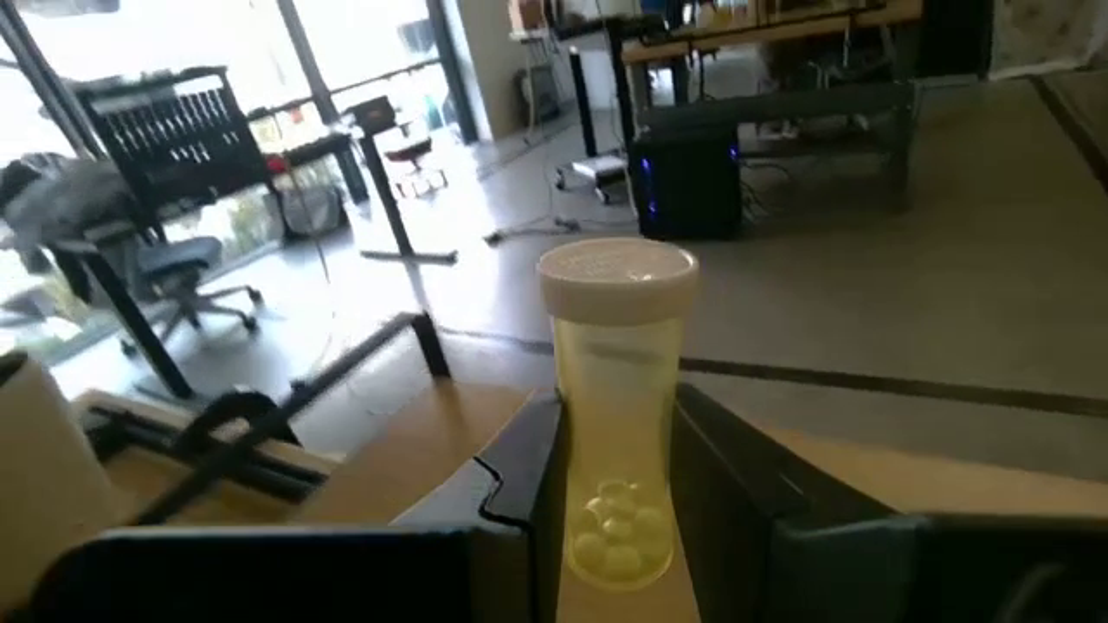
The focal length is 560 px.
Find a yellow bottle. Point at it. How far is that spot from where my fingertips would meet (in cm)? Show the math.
Where the fingertips would meet: at (620, 408), depth ~ 10.9 cm
Yellow bottle: at (617, 416), depth ~ 9.3 cm
Ahead = object depth - fingertip depth = 9.3 - 10.9 = -1.6 cm
Right of the fingertips ~ -0.2 cm
Down from the fingertips ~ -0.1 cm
Distance = sqrt(ahead**2 + right**2 + down**2) = sqrt((-1.6)**2 + (-0.2)**2 + (-0.1)**2) = 1.6 cm
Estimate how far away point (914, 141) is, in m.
3.265
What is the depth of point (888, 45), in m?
2.566
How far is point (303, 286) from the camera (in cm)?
320.2
